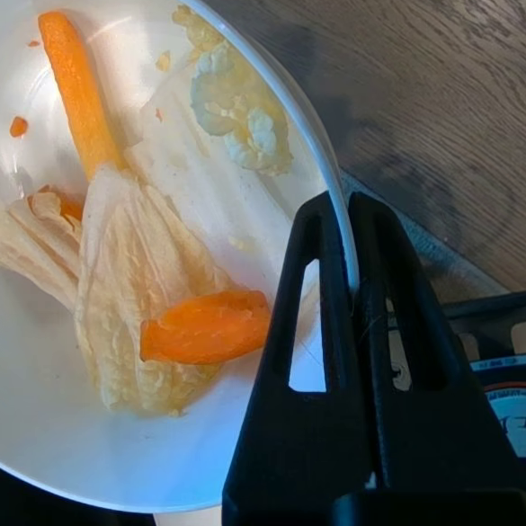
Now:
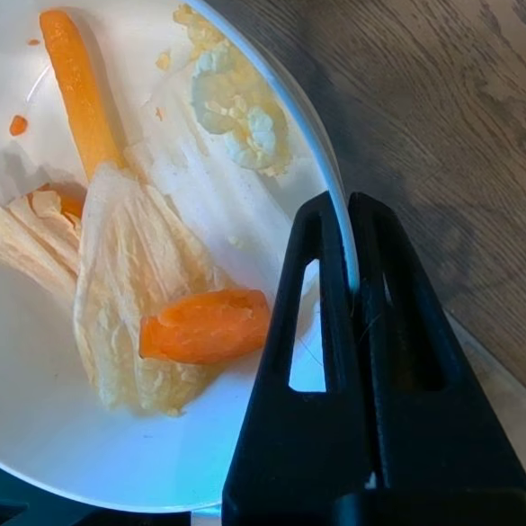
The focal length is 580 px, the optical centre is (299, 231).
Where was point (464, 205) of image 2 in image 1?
[429, 115]
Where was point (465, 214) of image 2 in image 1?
[432, 125]
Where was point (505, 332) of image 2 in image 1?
[505, 252]
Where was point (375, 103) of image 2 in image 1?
[320, 26]
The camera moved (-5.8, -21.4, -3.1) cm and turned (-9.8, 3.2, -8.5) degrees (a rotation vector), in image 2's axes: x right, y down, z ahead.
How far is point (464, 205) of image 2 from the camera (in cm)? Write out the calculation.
In image 1: (429, 115)
Lens distortion: small
Corrected for the turn = (429, 115) rotated by (9.8, -3.2, 8.5) degrees = (424, 29)
Shift in y = 29 - 205 = -176 px
Pixels from centre = 29 - 231 = -202 px
Depth = (focal length * move down - pixels from centre * move ahead) / shift = (580 * (-21.4) - (-202) * (-3.1)) / (-176) = (-12412 - 626.2) / (-176) = -13038.2 / (-176) = 74.1 cm
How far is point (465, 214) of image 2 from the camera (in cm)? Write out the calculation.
In image 1: (432, 125)
Lens distortion: small
Corrected for the turn = (432, 125) rotated by (9.8, -3.2, 8.5) degrees = (426, 40)
Shift in y = 40 - 214 = -174 px
Pixels from centre = 40 - 231 = -191 px
Depth = (focal length * move down - pixels from centre * move ahead) / shift = (580 * (-21.4) - (-191) * (-3.1)) / (-174) = (-12412 - 592.1) / (-174) = -13004.1 / (-174) = 74.7 cm
